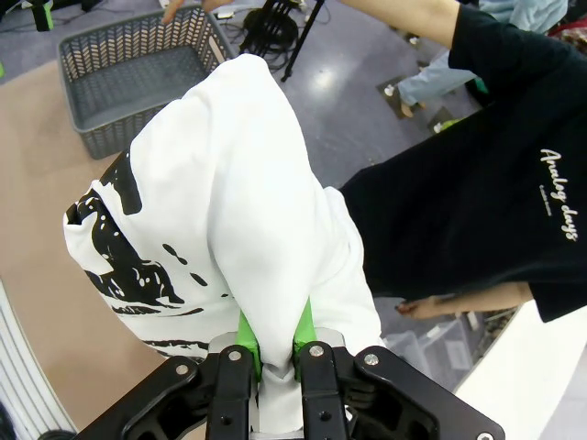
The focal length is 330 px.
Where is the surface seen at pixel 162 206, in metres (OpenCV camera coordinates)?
(-0.047, -0.008, 0.114)

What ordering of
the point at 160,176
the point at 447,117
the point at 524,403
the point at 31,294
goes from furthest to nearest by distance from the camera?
the point at 447,117
the point at 524,403
the point at 31,294
the point at 160,176

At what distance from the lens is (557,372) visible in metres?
0.942

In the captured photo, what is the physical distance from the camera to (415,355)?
63.51 inches

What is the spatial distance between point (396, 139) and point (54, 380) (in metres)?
2.134

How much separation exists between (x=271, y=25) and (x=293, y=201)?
196.3 cm

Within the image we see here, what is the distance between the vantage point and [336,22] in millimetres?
2150

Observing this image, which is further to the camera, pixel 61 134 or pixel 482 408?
pixel 482 408

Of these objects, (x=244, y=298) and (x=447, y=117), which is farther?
(x=447, y=117)

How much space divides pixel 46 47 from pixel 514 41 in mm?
2080

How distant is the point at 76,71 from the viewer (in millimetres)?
511

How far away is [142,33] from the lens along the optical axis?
529 mm

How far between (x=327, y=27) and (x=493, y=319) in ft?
8.052

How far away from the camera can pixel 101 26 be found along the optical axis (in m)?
0.449

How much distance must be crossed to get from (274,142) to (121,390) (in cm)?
53.2

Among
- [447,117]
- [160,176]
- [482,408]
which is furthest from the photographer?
[447,117]

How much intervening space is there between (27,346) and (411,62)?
9.424 ft

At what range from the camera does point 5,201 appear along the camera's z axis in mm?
438

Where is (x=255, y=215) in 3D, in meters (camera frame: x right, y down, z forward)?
(-0.013, -0.004, 0.113)

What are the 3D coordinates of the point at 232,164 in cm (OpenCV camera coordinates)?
(-2.1, -2.2, 11.3)

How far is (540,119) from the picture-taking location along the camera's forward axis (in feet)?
1.222

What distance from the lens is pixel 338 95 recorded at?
6.419 ft

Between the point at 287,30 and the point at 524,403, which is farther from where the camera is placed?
the point at 287,30
